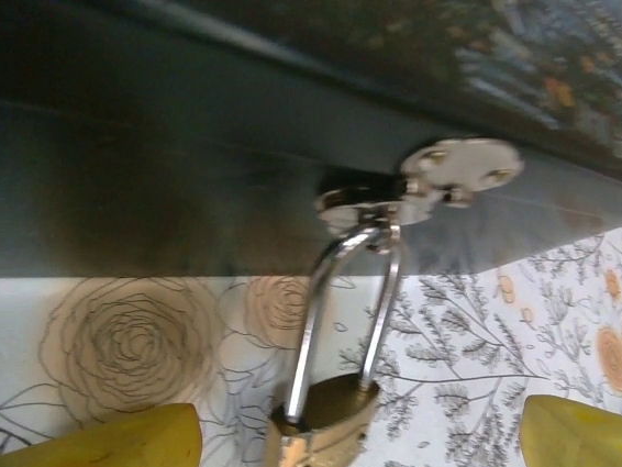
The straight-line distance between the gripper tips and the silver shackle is 4.3 centimeters.
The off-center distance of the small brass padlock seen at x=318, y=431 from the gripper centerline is 0.9 centimeters to the left.
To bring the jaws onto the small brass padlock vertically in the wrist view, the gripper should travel 0.4 centimeters down.
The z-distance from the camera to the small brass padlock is 9.6 centimeters.
